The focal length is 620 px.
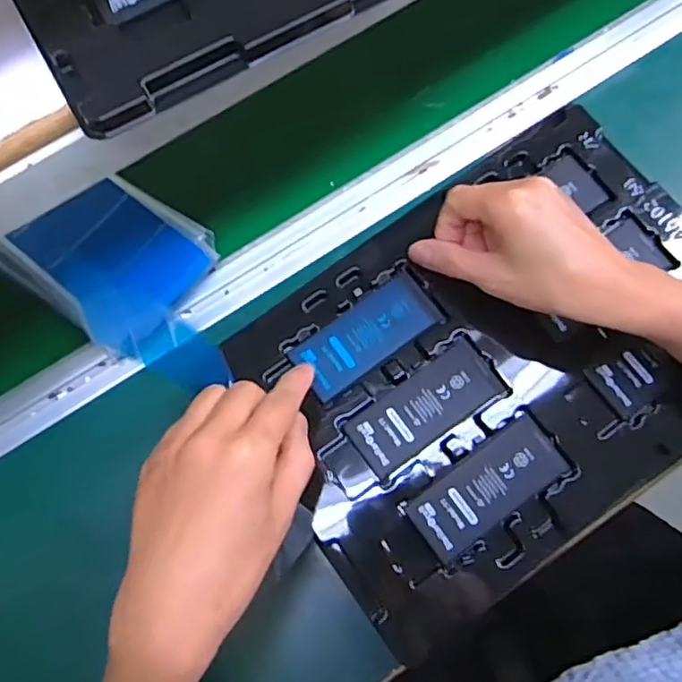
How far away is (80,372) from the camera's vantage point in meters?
0.52

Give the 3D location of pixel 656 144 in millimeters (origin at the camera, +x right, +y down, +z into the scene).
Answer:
(281, -175, 556)

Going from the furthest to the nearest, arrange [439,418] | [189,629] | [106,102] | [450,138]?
[450,138] > [439,418] > [106,102] > [189,629]

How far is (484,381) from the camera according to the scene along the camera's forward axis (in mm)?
408

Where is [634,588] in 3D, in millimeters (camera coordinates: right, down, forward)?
(262, 222, 559)

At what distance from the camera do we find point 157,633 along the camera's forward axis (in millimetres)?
267

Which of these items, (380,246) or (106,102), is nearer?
(106,102)

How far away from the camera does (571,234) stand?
354mm

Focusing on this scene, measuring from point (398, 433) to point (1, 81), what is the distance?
30.7cm

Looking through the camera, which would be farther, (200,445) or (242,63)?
(242,63)

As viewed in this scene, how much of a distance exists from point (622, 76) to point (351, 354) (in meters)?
0.40

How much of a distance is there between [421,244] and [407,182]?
165mm

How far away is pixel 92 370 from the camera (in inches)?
20.45

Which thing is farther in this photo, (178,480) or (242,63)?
(242,63)

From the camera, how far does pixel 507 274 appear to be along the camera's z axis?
1.220 feet

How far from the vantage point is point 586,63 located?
1.920ft

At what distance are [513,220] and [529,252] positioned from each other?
0.068ft

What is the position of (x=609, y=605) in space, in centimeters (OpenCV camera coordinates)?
(24.2, 23.8, 56.2)

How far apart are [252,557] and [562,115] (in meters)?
0.38

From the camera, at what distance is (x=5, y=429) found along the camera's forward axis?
0.50m

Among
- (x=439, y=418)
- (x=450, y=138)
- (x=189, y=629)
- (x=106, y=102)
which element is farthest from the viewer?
(x=450, y=138)

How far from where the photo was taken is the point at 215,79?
0.32 m

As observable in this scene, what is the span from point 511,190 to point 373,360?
13.6 cm
